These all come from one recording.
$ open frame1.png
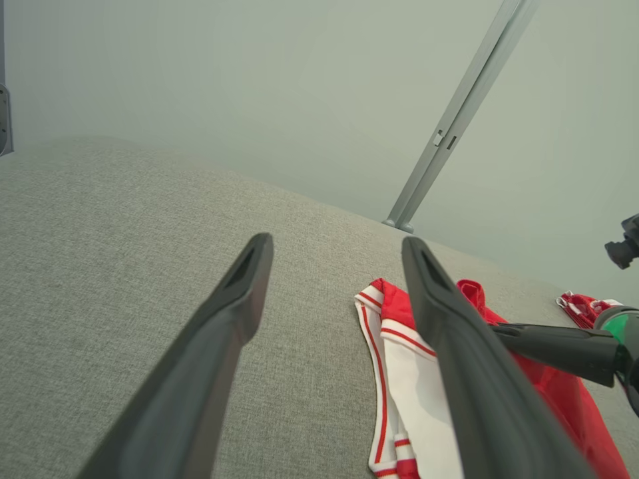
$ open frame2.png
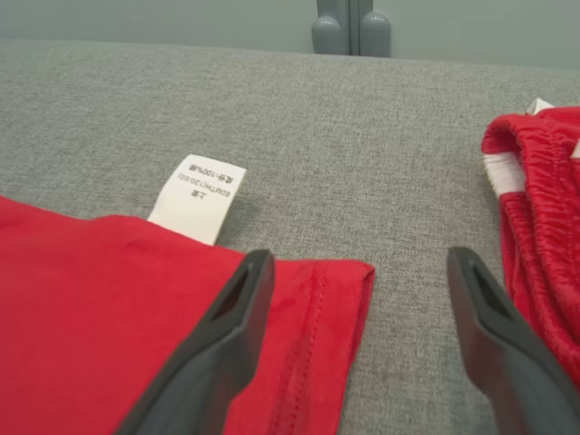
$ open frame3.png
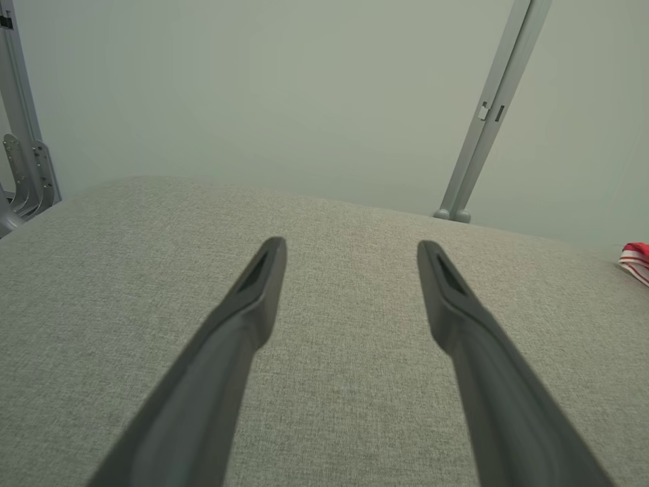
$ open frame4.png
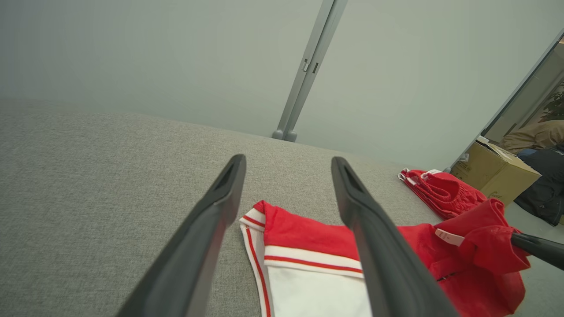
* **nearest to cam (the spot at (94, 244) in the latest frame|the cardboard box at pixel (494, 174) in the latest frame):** The spot at (94, 244) in the latest frame.
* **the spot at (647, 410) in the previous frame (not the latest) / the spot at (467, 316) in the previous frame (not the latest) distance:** 278 millimetres.
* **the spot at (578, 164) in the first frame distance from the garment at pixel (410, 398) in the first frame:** 779 millimetres.
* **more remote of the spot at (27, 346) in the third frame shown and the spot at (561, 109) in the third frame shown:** The spot at (561, 109) in the third frame shown.
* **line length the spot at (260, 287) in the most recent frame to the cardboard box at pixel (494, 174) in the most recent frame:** 1265 millimetres.
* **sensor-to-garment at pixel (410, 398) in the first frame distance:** 244 millimetres.
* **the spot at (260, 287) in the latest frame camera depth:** 185 millimetres.
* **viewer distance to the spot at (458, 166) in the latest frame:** 1115 millimetres.
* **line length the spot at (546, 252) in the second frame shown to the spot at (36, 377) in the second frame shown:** 151 millimetres.
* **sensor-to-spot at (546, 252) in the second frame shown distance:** 114 millimetres.
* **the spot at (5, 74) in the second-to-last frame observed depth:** 637 millimetres.
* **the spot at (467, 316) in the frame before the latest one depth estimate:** 81 millimetres.
